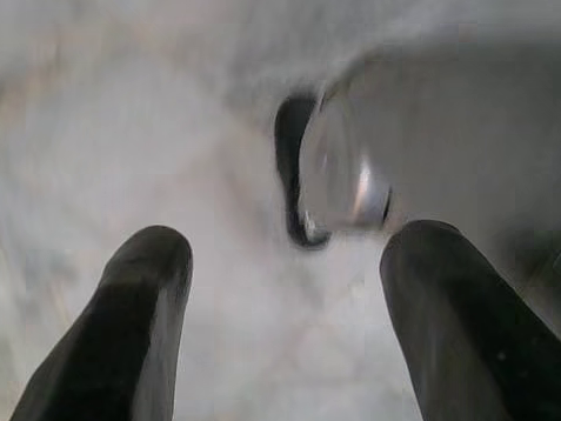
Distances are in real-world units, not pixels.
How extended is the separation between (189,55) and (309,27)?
141 millimetres

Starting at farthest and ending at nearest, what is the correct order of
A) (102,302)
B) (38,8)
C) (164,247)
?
(38,8)
(164,247)
(102,302)

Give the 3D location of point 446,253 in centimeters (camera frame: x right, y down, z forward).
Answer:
(2.9, 0.8, 8.6)

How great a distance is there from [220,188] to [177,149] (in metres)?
0.071

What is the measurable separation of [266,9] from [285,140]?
148 millimetres

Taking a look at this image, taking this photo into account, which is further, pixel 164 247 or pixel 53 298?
pixel 53 298

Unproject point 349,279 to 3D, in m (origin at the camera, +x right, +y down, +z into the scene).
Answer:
(0.088, 0.089, 0.616)

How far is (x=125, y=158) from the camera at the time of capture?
1.893 feet

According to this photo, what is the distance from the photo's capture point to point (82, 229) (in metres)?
0.596

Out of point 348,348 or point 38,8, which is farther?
point 348,348

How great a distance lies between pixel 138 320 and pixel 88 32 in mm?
561

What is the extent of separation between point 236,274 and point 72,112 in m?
0.283

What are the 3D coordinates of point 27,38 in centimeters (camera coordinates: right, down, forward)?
(-29.1, -19.9, 53.8)

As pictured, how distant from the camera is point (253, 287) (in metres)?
0.613

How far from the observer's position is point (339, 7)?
0.551 meters

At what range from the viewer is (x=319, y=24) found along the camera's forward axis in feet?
1.822

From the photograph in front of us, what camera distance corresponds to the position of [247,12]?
1.801ft

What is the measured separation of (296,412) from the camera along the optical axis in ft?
2.132

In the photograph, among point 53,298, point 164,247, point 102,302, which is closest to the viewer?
point 102,302

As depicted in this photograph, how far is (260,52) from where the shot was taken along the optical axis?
0.559m

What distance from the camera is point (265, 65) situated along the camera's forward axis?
562mm

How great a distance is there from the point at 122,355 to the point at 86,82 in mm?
563
